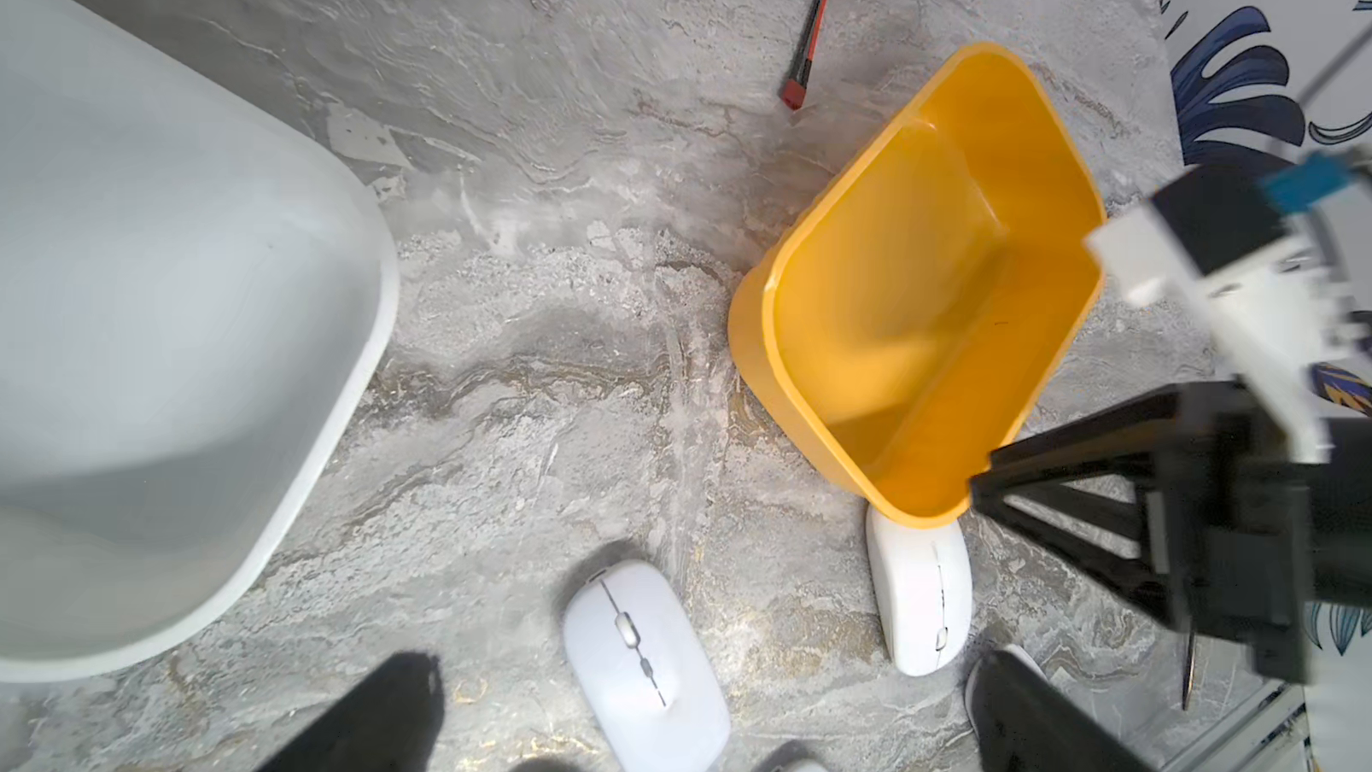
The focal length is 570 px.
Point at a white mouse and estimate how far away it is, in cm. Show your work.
Pixel: (635, 651)
Edge pixels: (591, 707), (704, 651)
Apparent size = sqrt((704 - 591)**2 + (707 - 651)**2) = 126 px
Physical size ~ 5.6 cm
Distance from the camera = focal length * physical size / apparent size = 570 * 5.6 / 126 = 25.3 cm
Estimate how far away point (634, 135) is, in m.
0.30
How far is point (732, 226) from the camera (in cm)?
32.2
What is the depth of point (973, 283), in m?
0.40
